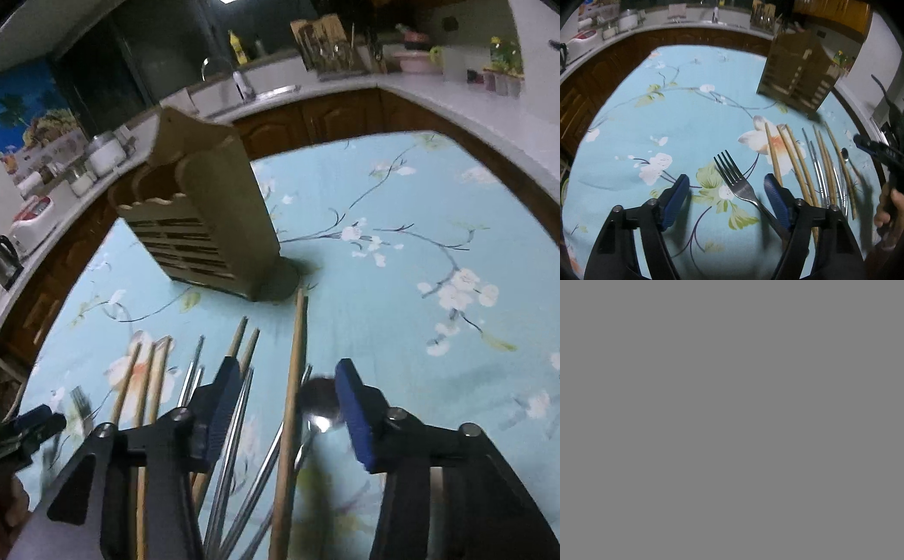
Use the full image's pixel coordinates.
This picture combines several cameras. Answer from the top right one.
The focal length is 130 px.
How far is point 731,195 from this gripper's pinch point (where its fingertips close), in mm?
28

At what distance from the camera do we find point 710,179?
0.483 ft

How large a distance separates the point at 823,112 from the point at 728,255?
1.311ft

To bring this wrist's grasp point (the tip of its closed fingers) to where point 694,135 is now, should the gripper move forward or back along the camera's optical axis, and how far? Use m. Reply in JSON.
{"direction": "forward", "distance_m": 0.048}

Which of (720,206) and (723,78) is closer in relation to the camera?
(720,206)

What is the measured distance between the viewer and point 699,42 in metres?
0.934

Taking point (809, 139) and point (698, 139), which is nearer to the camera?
point (698, 139)

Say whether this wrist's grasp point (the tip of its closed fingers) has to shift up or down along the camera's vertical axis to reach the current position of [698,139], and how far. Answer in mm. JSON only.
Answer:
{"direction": "up", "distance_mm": 38}

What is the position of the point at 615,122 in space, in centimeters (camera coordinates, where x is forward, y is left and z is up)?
(16.4, 18.5, 3.2)

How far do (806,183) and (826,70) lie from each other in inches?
9.62

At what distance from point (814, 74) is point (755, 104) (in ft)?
0.453

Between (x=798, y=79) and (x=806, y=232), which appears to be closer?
(x=806, y=232)

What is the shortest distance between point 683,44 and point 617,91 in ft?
3.511

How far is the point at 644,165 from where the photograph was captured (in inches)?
5.49

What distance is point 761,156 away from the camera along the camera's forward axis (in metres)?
0.178

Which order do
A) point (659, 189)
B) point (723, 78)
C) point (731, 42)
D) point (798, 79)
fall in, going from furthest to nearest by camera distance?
point (731, 42), point (723, 78), point (798, 79), point (659, 189)

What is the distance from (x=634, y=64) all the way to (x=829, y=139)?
156.7 cm

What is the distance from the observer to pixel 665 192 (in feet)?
0.283

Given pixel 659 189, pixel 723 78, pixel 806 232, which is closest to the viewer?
pixel 806 232

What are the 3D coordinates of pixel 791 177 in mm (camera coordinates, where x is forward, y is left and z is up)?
(167, -94, -50)

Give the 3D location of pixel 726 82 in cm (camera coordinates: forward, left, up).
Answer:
(27.8, -0.2, 13.3)

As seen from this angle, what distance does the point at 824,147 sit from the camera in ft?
0.703

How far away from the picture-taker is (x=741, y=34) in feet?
2.912

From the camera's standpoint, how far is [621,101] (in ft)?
0.636

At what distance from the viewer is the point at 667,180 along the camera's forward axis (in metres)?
0.136

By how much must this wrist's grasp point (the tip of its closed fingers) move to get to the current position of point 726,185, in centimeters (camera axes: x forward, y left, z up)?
(1.6, -0.2, -1.5)

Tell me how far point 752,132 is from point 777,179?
81 millimetres
